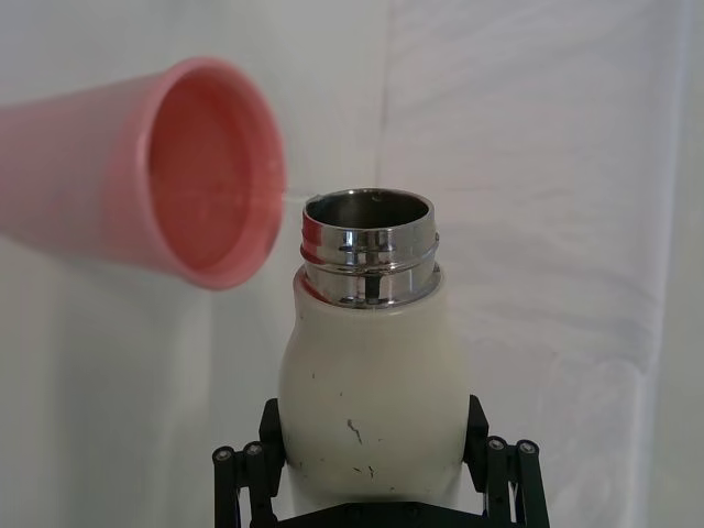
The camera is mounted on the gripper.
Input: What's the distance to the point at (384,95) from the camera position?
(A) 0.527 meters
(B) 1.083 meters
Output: (A) 0.527 meters
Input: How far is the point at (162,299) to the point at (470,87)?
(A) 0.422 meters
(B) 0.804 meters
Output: (A) 0.422 meters
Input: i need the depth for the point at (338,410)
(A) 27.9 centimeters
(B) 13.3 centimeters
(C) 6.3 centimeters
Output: (B) 13.3 centimeters
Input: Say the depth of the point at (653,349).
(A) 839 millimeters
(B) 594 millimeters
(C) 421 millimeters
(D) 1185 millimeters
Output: (C) 421 millimeters
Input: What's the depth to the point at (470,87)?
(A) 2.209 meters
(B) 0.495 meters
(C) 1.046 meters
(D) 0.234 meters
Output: (B) 0.495 meters
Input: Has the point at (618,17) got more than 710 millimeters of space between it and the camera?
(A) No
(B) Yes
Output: (A) No
